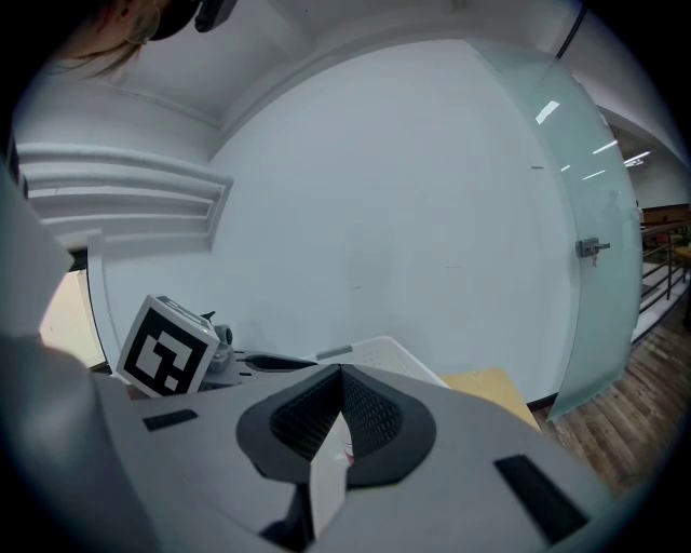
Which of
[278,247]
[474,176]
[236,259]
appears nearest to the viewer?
[474,176]

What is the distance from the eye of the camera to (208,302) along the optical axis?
1176mm

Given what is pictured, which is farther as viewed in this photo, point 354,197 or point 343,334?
point 343,334

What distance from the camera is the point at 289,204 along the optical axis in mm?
858

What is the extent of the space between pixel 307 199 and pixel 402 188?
492 millimetres

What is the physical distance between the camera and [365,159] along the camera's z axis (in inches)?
26.76

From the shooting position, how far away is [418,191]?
0.63 meters

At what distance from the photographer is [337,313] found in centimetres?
87.2

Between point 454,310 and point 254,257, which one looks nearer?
point 454,310

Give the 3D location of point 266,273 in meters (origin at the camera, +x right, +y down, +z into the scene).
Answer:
(-0.505, -0.053, 1.002)

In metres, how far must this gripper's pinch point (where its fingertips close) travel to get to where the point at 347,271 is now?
0.71

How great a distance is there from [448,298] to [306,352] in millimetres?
886

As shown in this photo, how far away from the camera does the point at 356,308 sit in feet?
2.71

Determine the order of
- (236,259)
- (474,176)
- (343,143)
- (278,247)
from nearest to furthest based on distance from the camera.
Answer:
(474,176)
(343,143)
(278,247)
(236,259)

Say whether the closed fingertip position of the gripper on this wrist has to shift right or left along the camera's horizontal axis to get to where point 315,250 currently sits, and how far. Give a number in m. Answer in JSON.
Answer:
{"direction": "left", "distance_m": 0.142}

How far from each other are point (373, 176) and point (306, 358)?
0.79 m

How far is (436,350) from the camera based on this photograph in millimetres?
710

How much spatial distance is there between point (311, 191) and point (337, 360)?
0.82 m

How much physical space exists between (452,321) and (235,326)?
1.57 meters

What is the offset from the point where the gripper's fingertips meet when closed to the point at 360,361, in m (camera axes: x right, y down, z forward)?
(0.045, 0.130, 0.245)

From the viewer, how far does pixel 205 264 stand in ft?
3.87

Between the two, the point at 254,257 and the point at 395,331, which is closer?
the point at 395,331

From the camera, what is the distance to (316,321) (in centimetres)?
92.6

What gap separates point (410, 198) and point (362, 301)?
1.779ft

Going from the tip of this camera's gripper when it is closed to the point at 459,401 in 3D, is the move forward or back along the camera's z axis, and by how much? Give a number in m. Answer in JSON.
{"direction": "back", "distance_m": 0.048}

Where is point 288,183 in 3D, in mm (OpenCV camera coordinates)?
(-319, -577, 837)

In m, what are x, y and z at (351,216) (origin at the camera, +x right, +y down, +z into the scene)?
(0.038, -0.318, 0.757)
